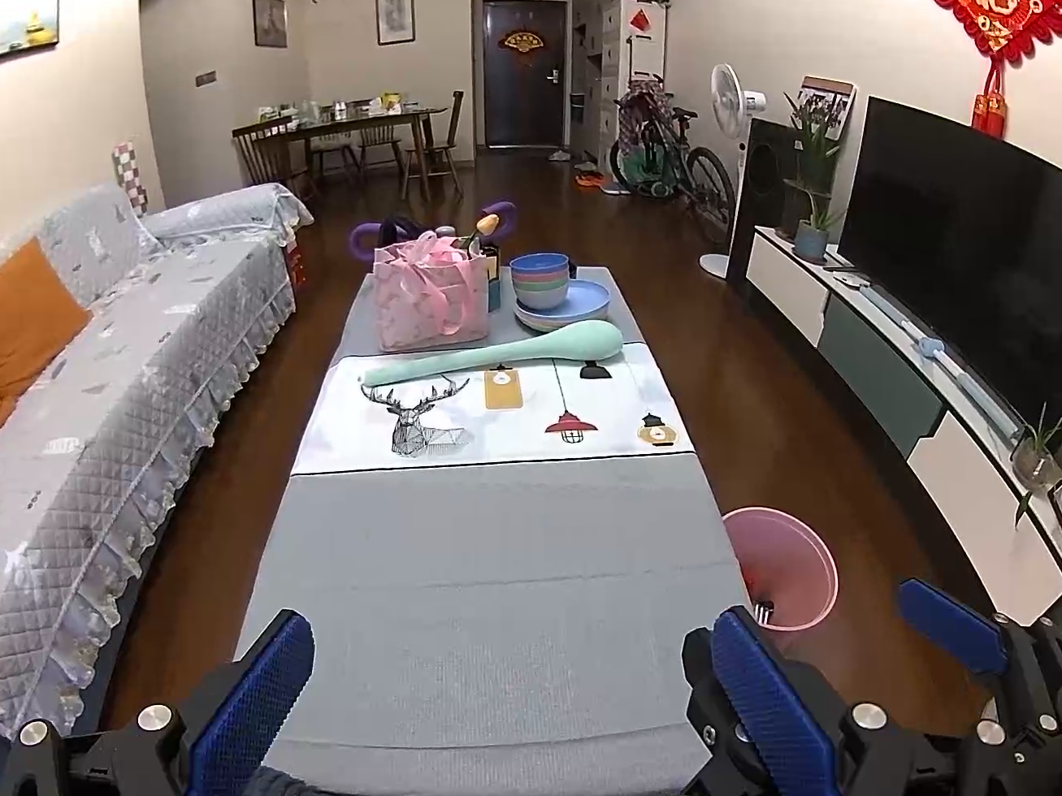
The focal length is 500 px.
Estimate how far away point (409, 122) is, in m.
2.870
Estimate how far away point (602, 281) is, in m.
1.156
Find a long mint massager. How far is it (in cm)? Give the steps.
Location: (498, 352)
Endpoints: (384, 364), (621, 337)
Size in pixels = √((621 - 384)² + (364 - 337)²) = 239 px
Physical size ≈ 43.7 cm
Depth = focal length · physical size / size in pixels = 500 · 43.7 / 239 = 91.4 cm
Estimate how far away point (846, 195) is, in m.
1.477
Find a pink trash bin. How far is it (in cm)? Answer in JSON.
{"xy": [791, 560], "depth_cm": 81.2}
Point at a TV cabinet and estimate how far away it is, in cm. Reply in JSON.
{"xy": [921, 397], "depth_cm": 97.7}
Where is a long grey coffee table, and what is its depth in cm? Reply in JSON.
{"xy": [498, 593], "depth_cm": 55.0}
